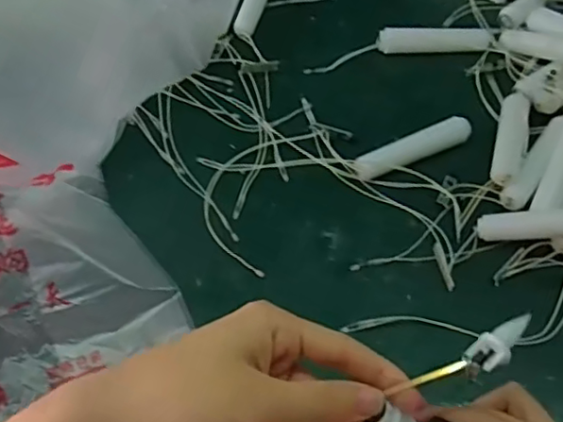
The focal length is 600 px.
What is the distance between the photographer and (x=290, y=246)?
0.398m

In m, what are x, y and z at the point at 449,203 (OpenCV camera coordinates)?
(0.114, -0.005, 0.413)

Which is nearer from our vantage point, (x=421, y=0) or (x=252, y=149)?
(x=252, y=149)

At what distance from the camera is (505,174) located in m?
0.400

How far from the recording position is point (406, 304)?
377 millimetres

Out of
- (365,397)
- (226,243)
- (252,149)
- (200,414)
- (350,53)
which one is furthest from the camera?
(350,53)

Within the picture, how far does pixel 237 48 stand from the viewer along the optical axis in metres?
0.507

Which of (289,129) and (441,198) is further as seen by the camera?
(289,129)

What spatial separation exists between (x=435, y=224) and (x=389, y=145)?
0.068 meters

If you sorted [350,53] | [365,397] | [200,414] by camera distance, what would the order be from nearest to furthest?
[200,414] < [365,397] < [350,53]

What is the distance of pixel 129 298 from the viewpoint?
0.369 meters

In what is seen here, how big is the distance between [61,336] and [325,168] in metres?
0.207

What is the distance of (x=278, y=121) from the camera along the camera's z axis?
460 millimetres

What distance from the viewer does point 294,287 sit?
0.380m

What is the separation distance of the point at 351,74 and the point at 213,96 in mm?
113

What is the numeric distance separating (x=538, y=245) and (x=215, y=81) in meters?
0.271

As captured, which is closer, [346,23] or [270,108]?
[270,108]

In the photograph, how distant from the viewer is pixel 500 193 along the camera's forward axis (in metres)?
0.412

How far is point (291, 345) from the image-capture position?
0.261m

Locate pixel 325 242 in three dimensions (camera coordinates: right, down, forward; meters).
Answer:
(0.029, 0.021, 0.402)

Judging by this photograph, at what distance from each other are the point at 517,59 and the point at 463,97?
0.048 meters

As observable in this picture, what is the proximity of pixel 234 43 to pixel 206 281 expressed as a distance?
0.223m

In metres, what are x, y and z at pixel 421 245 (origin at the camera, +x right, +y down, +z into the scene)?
(0.093, 0.023, 0.398)
